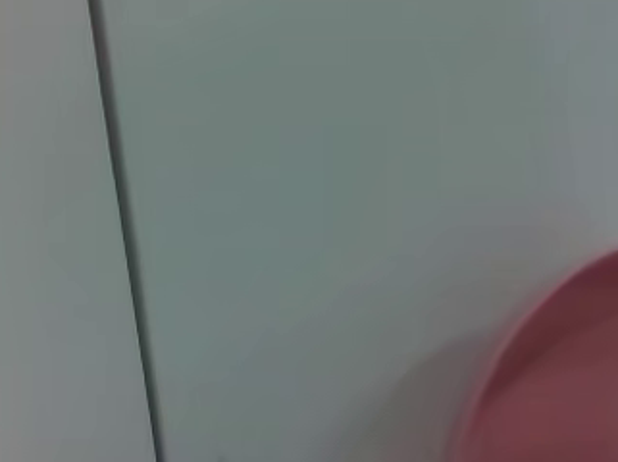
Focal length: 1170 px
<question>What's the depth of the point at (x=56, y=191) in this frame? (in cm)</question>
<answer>36.0 cm</answer>
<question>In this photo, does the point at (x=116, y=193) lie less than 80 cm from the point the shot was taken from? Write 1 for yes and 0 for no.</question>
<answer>1</answer>
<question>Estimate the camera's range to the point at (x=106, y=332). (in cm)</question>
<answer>38.6 cm</answer>
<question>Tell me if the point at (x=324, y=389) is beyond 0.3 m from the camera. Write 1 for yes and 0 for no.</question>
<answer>1</answer>
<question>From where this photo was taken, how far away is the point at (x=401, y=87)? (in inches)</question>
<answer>17.2 in</answer>
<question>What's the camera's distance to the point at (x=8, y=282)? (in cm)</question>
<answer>35.9 cm</answer>
